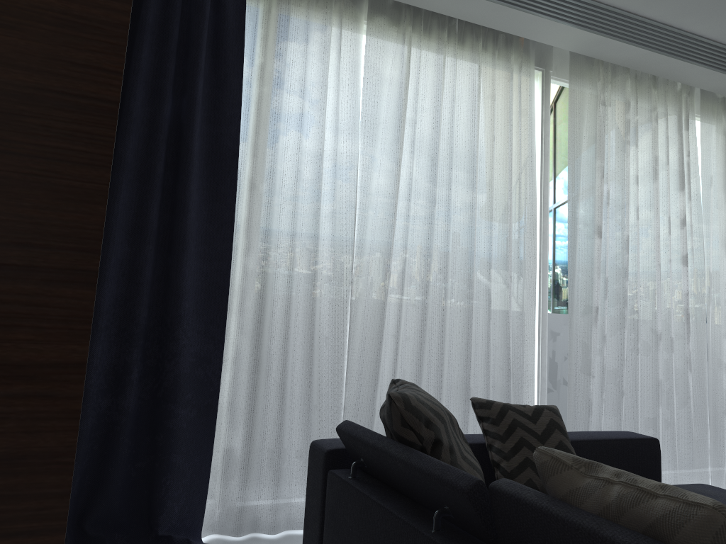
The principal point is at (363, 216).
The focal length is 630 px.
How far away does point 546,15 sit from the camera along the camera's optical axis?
3227 mm

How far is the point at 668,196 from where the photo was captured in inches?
153

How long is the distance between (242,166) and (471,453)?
1.56m

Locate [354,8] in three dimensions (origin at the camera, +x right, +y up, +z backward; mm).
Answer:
(-45, 1056, -3186)

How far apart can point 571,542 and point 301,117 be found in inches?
86.5

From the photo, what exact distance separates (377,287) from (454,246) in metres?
0.53

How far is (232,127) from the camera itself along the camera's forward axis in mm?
2788

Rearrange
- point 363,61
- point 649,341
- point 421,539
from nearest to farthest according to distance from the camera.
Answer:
1. point 421,539
2. point 363,61
3. point 649,341

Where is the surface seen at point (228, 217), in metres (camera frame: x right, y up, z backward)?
(-0.59, -0.01, -2.74)

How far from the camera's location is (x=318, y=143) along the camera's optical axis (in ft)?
9.79

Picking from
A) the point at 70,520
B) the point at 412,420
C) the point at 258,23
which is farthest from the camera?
the point at 258,23

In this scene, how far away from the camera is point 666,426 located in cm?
369

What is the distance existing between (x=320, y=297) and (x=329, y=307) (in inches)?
2.6

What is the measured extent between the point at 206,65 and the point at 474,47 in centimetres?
149

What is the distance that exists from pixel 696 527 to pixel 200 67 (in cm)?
241

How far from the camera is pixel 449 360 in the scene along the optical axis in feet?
10.6

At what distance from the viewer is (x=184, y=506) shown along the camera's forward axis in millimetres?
2535

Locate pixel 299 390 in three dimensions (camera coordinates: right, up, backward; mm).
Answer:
(-288, -793, -2843)

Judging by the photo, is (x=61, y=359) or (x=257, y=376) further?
(x=257, y=376)

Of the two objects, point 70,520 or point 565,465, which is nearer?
point 565,465

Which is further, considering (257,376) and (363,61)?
(363,61)

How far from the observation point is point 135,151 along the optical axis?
102 inches

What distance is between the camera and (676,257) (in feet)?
12.7
